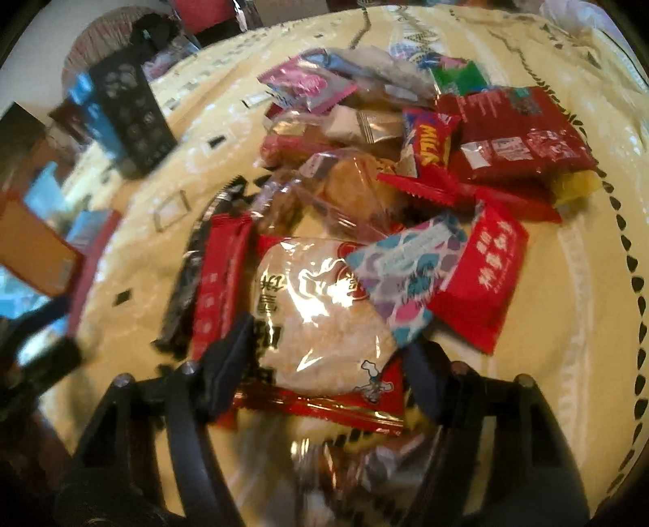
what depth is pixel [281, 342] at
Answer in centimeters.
10.4

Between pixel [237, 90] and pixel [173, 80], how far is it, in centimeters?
53.8

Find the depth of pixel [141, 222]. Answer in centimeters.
20.9

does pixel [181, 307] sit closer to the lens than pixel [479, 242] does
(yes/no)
no

